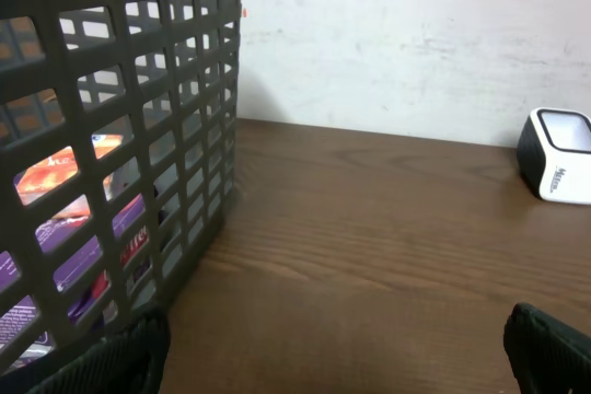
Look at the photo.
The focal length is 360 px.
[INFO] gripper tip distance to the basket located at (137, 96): 6 in
